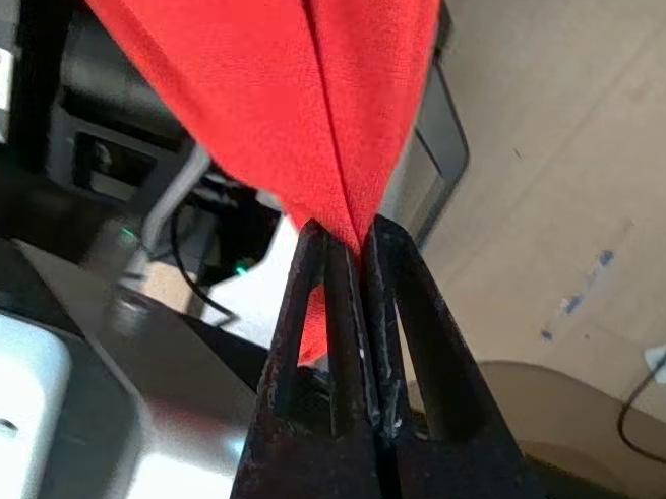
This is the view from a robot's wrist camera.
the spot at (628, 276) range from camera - 93.3 cm
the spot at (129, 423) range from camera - 18.0 cm
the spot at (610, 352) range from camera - 101.0 cm
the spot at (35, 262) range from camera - 20.2 cm
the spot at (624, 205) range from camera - 87.6 cm
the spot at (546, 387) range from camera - 106.7 cm
